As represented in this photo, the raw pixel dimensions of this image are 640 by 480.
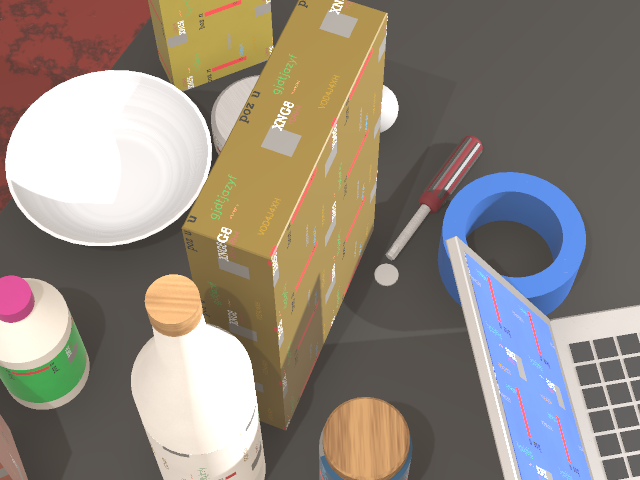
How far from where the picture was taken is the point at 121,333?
1025 mm

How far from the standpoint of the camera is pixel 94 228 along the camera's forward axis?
3.476 ft

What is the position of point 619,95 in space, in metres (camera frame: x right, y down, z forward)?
(0.260, -0.125, 1.127)

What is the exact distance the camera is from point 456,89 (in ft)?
3.71

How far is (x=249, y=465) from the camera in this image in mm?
892

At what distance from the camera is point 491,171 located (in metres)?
1.09

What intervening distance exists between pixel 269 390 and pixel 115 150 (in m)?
0.29

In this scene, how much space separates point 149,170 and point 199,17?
135mm

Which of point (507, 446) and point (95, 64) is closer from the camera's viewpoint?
point (507, 446)

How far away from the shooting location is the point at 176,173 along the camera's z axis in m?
1.08

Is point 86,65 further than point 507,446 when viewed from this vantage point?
Yes

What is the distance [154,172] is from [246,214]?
360 mm

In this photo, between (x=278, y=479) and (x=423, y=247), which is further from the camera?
(x=423, y=247)

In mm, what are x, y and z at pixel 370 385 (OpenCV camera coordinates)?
(39, 112, 1004)

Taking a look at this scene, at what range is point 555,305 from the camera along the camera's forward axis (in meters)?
1.02

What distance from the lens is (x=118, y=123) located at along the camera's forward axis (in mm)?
1107

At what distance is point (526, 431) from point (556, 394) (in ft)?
0.38
